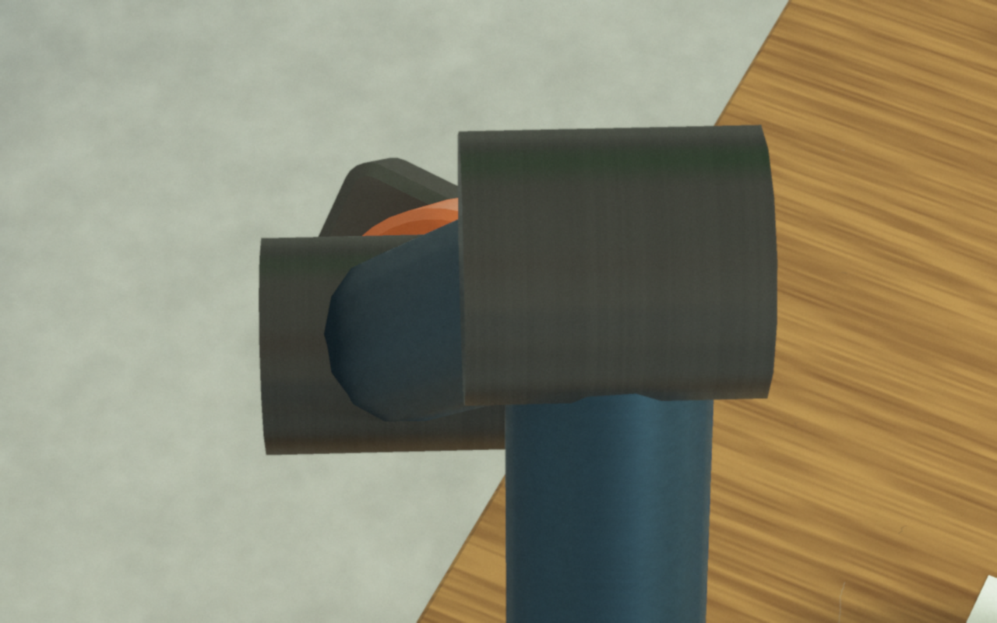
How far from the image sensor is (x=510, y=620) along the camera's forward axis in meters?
0.668

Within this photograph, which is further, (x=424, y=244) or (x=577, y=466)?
(x=424, y=244)

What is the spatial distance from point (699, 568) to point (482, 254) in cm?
9.8

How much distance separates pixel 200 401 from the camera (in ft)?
7.660

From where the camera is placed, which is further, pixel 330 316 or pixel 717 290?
pixel 330 316

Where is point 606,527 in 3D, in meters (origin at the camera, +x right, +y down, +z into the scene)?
(0.023, 0.045, 0.635)

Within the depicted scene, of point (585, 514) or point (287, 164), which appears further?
point (287, 164)

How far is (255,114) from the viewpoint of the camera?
252.4 centimetres

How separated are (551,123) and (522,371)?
6.299 feet

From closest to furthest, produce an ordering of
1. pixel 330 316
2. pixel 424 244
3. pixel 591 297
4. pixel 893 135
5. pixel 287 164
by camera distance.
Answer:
pixel 591 297 < pixel 424 244 < pixel 330 316 < pixel 893 135 < pixel 287 164

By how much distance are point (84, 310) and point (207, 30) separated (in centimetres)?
31.7

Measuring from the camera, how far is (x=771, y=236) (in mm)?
601

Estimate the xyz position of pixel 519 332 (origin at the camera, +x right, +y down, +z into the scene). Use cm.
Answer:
(0.4, 0.4, 60.2)

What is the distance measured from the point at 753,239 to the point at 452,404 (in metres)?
0.135

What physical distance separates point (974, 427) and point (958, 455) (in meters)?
0.015

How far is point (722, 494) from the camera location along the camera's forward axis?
1.132 m

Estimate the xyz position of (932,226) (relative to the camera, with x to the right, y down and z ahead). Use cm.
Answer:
(17.4, -3.4, 121.6)

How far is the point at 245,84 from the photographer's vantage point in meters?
2.546

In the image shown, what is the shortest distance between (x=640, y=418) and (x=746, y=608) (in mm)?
490

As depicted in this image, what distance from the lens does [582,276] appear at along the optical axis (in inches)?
23.61

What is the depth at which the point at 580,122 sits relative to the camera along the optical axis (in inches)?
99.27

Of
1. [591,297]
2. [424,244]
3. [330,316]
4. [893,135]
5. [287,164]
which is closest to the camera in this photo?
[591,297]

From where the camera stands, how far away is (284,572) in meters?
2.235
